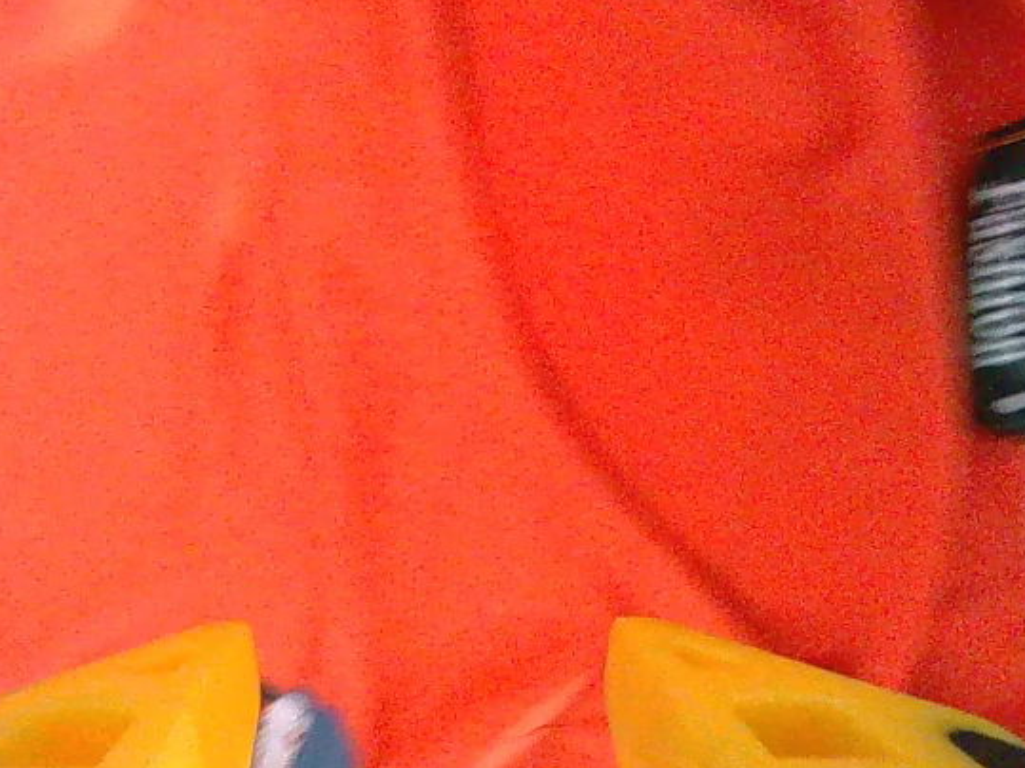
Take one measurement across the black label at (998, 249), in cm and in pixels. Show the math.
Physical span ≈ 4.6 cm
Edges: (998, 132), (998, 434)
Span in the image = 434 - 132 = 302 px
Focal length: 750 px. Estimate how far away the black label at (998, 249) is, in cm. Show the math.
Depth = focal length * physical span / span in the image = 750 * 4.6 / 302 = 11.4 cm
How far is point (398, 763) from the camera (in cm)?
18.2
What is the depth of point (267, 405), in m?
0.166
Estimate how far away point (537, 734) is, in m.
0.166
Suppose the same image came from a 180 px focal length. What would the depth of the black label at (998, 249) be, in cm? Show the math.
Depth = focal length * physical span / span in the image = 180 * 4.6 / 302 = 2.7 cm
